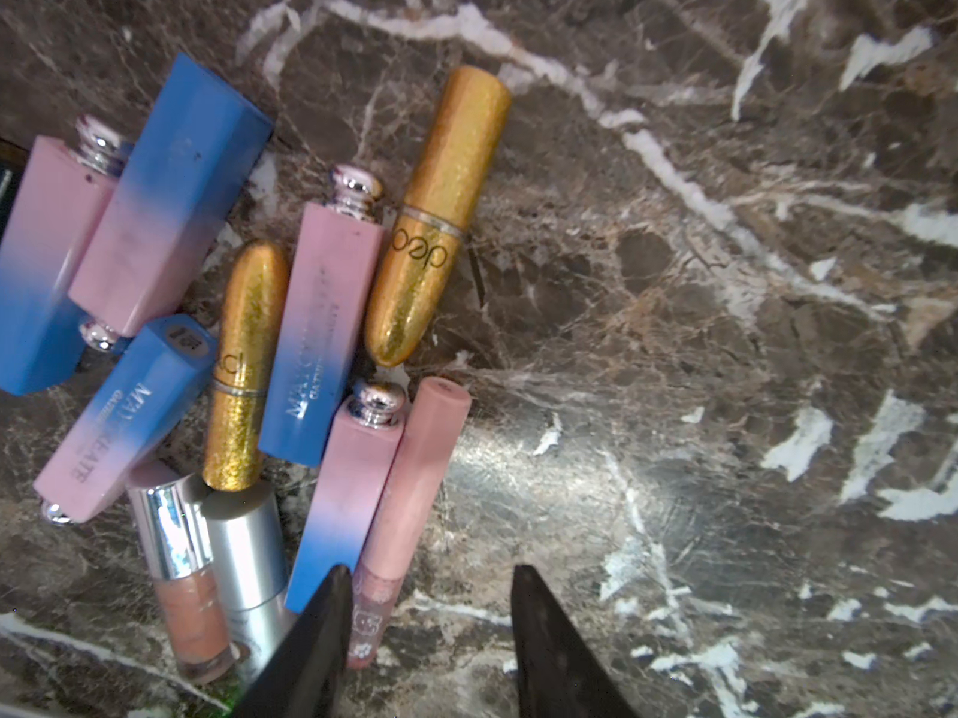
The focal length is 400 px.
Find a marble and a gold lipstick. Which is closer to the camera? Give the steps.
Marble: at (727, 327), depth ≈ 12.2 cm
Gold lipstick: at (459, 150), depth ≈ 10.0 cm
Comparison: 10.0 < 12.2
Answer: gold lipstick
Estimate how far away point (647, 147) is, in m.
0.11
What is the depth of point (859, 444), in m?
0.13
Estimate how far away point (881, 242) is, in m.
0.11
